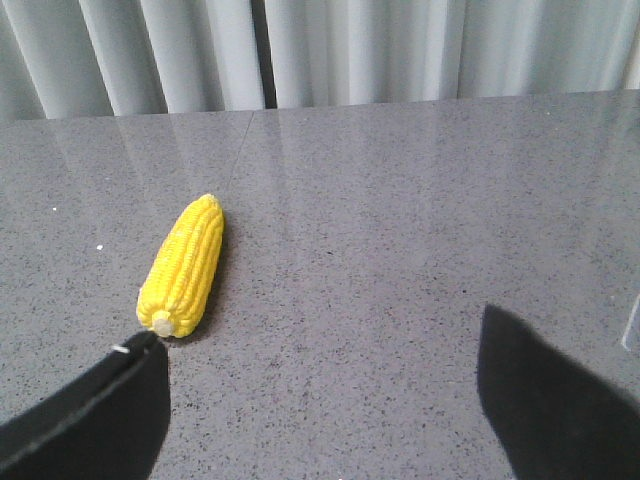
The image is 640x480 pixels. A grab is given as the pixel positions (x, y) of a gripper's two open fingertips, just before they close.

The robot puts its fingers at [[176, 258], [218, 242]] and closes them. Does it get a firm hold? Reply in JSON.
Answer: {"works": false, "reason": "too_narrow"}

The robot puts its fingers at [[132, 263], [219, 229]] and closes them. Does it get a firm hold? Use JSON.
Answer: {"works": false, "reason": "finger_hits_object"}

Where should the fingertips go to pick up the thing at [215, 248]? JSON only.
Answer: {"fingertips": [[140, 281], [237, 275]]}

